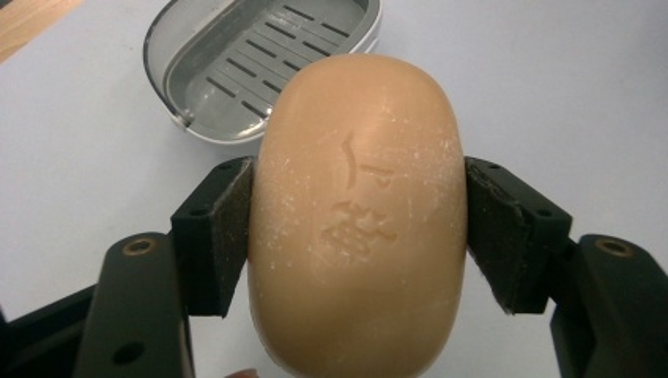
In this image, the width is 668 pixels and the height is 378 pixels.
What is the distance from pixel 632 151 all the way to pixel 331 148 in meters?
0.240

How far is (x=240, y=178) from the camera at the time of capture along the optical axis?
0.088 meters

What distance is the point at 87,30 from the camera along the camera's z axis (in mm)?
232

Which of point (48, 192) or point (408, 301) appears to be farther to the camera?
point (48, 192)

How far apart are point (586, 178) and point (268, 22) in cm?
21.9

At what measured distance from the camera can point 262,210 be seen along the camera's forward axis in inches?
3.28

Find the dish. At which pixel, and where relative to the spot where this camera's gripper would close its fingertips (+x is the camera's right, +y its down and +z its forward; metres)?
(260, 66), offset (-0.045, -0.063, 0.082)

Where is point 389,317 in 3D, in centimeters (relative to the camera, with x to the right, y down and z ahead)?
(1.2, 2.8, 7.5)

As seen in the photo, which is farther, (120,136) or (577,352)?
(120,136)

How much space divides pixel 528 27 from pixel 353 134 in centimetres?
23.3

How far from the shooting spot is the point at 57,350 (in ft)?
0.205

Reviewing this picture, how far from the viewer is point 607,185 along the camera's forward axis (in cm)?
21.4

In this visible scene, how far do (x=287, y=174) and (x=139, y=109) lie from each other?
0.605ft

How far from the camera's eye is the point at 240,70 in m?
0.190

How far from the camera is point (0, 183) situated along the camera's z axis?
20.3 centimetres

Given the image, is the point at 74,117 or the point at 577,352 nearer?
the point at 577,352

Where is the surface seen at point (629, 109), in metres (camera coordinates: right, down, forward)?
(0.198, -0.054, 0.228)

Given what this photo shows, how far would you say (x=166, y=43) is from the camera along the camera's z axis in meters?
0.177
